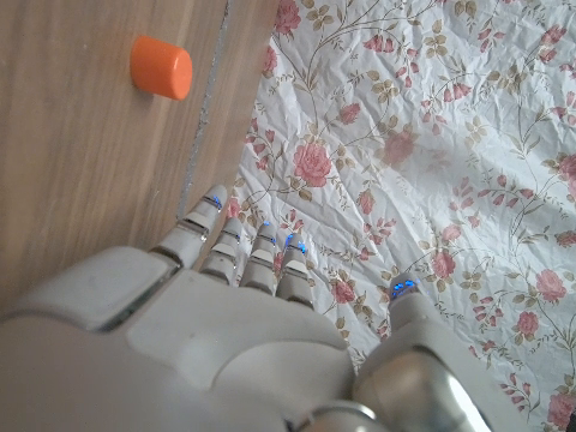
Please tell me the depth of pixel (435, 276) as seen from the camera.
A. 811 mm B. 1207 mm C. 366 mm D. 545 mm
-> D. 545 mm
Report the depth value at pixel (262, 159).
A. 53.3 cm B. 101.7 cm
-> A. 53.3 cm
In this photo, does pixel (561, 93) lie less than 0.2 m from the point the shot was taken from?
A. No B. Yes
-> A. No
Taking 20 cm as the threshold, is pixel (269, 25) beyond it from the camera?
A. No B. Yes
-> B. Yes
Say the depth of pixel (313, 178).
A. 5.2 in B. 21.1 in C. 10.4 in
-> B. 21.1 in
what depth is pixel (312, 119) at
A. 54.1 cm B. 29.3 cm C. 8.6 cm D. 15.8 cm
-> A. 54.1 cm
